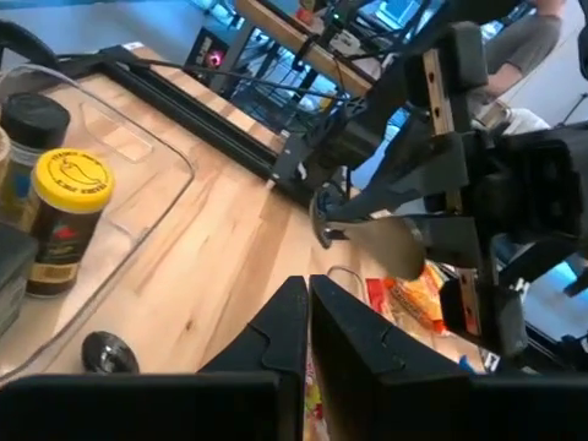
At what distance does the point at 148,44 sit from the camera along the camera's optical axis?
294.5cm

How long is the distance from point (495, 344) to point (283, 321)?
0.199 m

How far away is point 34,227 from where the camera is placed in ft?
0.838

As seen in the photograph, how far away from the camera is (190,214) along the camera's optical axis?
0.472 meters

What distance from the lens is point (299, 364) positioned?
0.199ft

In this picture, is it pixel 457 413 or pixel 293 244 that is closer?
pixel 457 413

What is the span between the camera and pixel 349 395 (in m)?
0.071

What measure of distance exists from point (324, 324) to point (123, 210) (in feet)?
1.247

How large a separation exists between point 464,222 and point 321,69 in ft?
5.358

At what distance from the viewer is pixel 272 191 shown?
625mm

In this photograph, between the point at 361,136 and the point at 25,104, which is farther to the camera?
the point at 361,136

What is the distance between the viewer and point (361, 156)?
1.914 feet

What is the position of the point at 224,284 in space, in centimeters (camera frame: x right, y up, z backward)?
(-7.5, -6.9, -42.3)

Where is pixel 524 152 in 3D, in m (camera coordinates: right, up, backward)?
(0.119, 0.035, -0.209)

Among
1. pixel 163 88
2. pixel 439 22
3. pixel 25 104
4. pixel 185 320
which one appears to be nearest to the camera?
pixel 25 104

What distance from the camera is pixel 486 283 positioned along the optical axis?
0.232 metres

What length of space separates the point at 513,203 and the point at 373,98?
1.185 ft
